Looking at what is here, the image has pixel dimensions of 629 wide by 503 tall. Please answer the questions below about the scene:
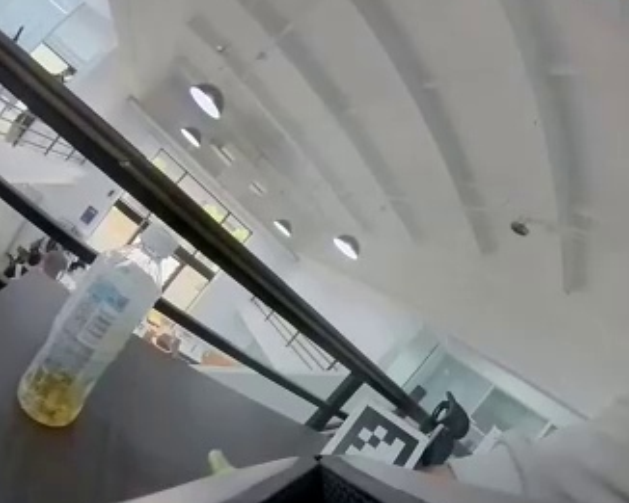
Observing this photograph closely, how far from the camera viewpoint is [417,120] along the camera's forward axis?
11.525 ft

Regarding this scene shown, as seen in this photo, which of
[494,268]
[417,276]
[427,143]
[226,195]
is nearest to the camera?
[427,143]

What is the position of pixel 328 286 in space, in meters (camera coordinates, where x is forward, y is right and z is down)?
(6.706, 0.334, 0.795)

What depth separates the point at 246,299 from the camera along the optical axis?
774.1cm

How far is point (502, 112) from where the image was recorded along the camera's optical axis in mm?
2566

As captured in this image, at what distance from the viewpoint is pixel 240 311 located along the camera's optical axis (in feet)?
25.101

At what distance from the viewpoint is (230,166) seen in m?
6.781

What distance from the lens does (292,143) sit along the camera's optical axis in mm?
5673

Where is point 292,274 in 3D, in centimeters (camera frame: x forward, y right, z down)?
(801.4, -61.4, 62.7)

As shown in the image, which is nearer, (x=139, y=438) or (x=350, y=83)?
(x=139, y=438)

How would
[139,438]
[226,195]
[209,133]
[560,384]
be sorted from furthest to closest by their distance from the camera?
[226,195] > [209,133] > [560,384] > [139,438]

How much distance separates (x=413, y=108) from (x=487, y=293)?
2.867m

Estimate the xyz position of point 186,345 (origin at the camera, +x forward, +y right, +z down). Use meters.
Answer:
(6.903, -3.351, 2.350)

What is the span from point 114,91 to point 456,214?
6.457 m

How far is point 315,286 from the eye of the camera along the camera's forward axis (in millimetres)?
7035

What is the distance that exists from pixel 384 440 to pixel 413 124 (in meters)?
4.064

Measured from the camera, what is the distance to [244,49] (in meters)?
4.404

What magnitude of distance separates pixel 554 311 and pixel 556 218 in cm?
147.1

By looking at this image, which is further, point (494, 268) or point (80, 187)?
point (80, 187)

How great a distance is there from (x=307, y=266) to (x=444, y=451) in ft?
22.218

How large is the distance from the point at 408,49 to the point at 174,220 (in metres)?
3.358

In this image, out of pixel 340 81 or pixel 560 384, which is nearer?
pixel 560 384

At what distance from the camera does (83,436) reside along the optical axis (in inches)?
8.33
